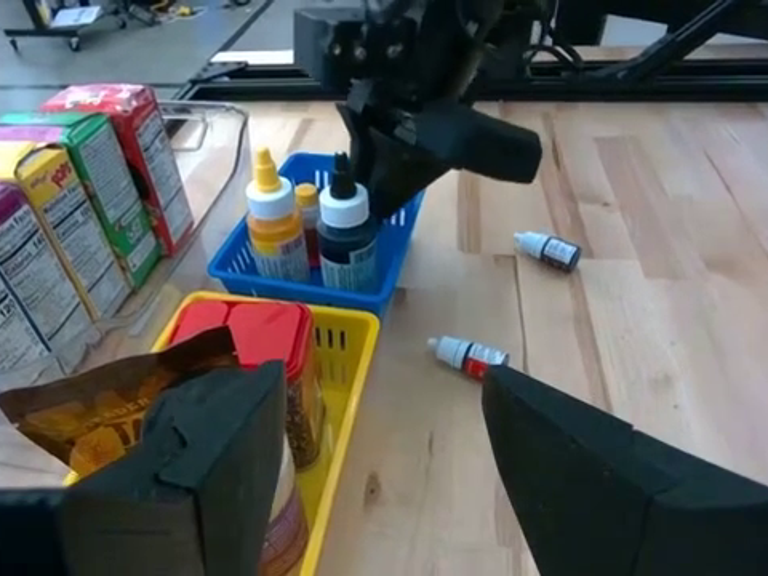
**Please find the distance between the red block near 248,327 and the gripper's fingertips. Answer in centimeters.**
13.8 cm

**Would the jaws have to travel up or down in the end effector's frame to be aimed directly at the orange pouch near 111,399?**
Down

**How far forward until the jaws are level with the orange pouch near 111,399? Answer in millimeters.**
65 mm

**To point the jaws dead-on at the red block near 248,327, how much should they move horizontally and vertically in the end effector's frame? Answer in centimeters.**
Left 5.2 cm; down 4.1 cm

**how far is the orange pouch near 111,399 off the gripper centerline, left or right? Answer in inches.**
Left 3.6 in

